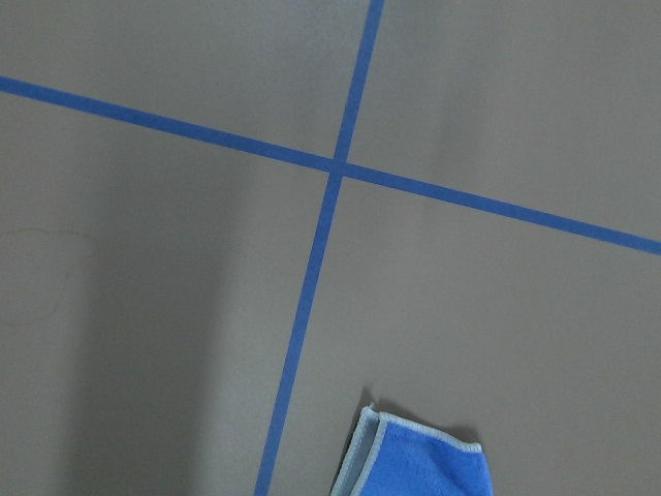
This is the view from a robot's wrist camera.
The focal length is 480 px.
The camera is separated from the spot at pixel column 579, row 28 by 36.4 centimetres.
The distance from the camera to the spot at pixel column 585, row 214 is 36.9 centimetres.
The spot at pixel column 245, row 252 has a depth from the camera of 34.8 centimetres.
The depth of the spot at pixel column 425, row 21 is 35.4 centimetres.
